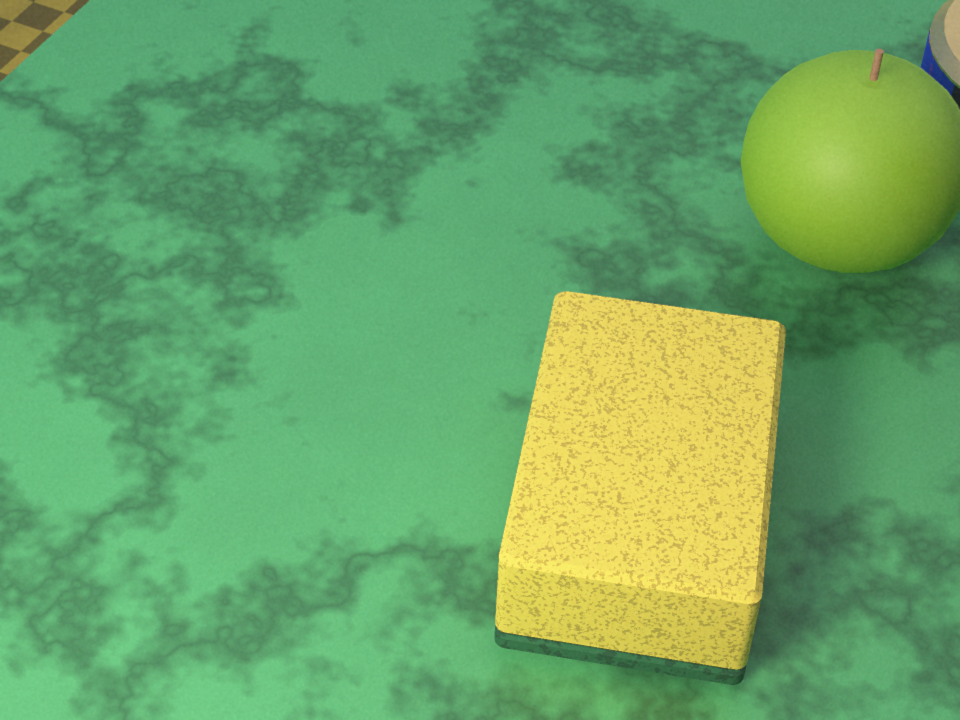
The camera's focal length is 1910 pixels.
Measured from the camera, the spot at 535,461 is 0.503 m away.
Measured from the camera, the spot at 825,170 is 0.571 m away.
Measured from the camera, the spot at 422,144 is 0.654 m away.
Measured from the camera, the sponge at pixel 643,489 is 0.498 m away.
Measured from the camera, the spot at 303,425 is 0.561 m away.
Measured from the camera, the spot at 549,548 is 0.483 m away.
